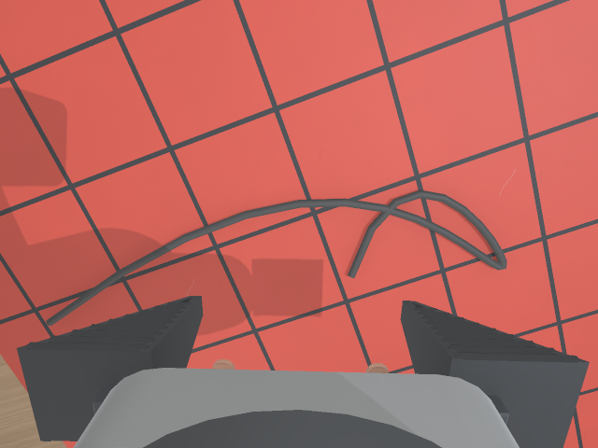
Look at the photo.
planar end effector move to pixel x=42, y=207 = 0.12 m left, then 0.02 m up
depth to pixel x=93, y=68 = 0.16 m
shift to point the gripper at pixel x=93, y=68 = 0.09 m left, then 0.08 m up
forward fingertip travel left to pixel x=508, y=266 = 0.05 m
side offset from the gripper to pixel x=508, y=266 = 0.10 m right
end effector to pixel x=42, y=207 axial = 0.05 m
